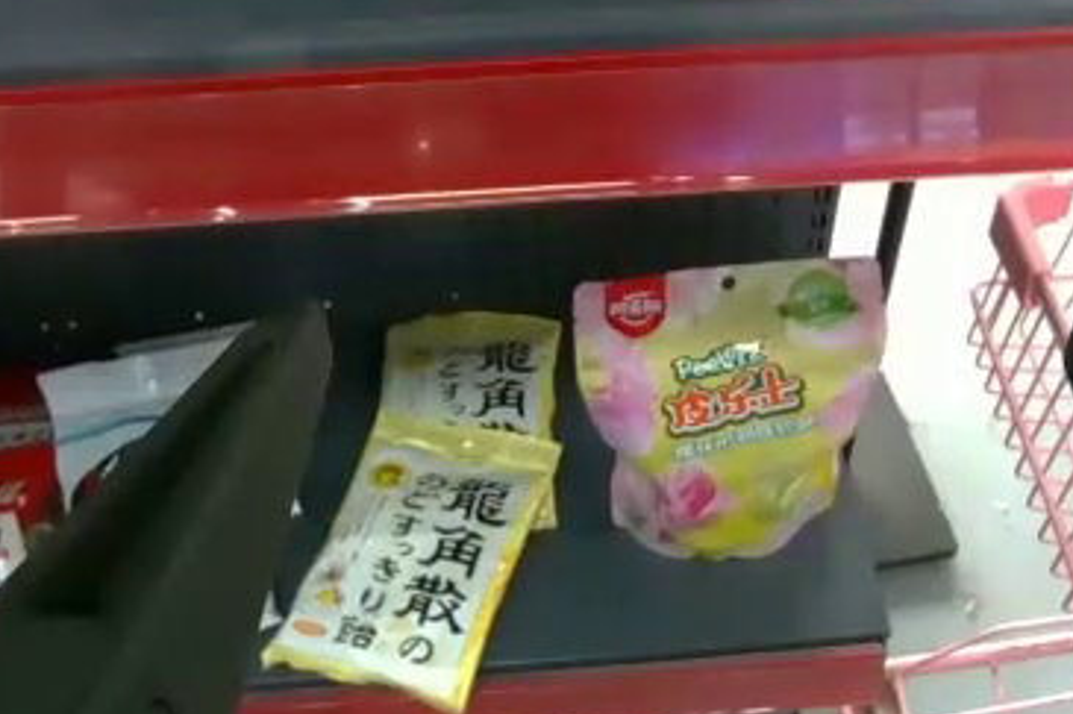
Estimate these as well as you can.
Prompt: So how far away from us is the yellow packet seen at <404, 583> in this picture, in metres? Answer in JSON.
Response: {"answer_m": 0.595}

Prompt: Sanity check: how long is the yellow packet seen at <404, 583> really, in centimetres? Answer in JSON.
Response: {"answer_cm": 17.8}

